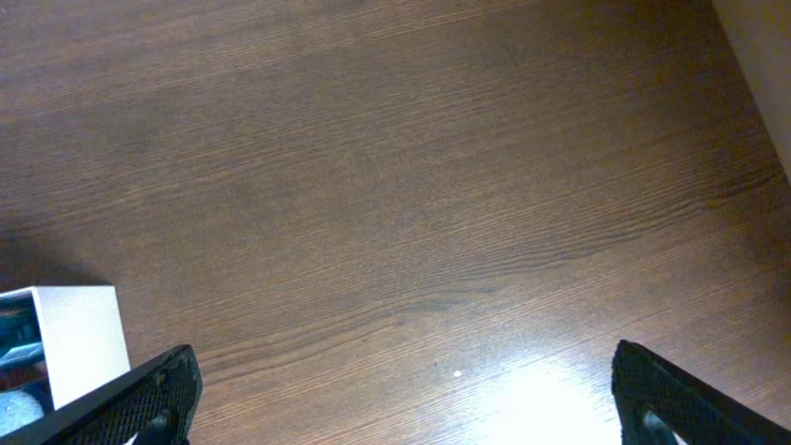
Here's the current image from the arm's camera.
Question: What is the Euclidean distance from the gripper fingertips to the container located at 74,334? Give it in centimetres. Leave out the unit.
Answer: 28.3

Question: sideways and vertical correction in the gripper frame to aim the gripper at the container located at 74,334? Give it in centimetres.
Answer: left 21.8 and down 11.2

